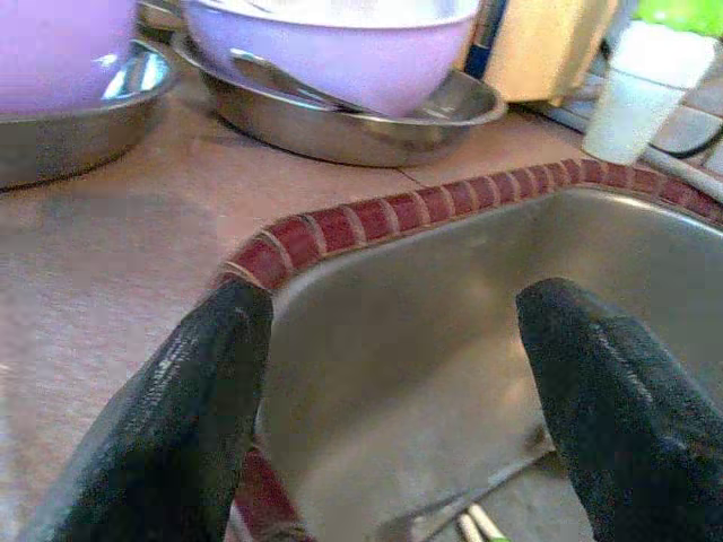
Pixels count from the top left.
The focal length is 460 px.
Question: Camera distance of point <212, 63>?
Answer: ~0.197 meters

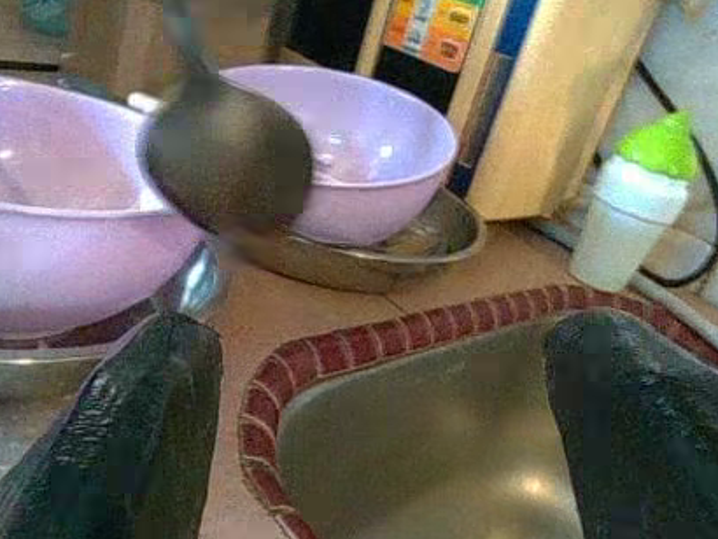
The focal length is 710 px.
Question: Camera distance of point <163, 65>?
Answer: ~0.452 meters

